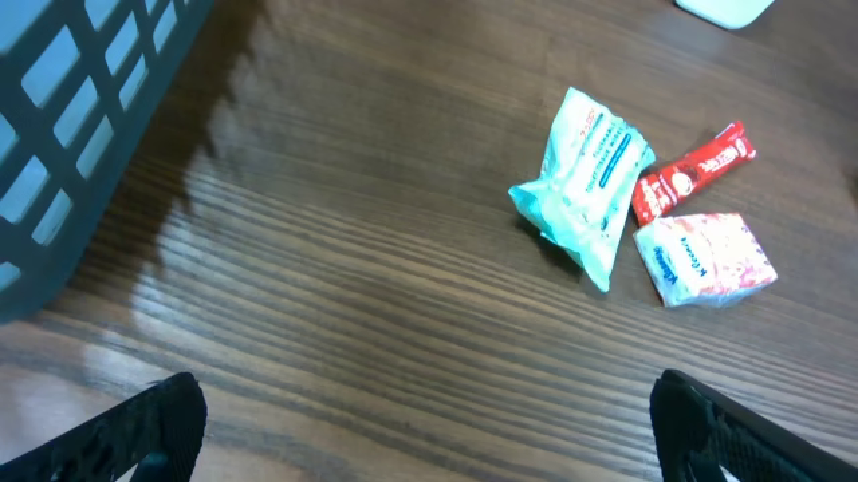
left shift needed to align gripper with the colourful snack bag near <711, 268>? no
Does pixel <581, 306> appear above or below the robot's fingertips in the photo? above
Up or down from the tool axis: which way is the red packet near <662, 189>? down
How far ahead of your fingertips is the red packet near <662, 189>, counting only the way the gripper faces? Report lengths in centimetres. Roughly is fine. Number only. 22
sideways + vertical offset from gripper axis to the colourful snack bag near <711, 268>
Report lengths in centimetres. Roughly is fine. 17 right; 6 down
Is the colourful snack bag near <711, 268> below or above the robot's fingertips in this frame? above
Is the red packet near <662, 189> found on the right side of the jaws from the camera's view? yes
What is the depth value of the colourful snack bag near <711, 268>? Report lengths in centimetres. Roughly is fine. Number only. 27
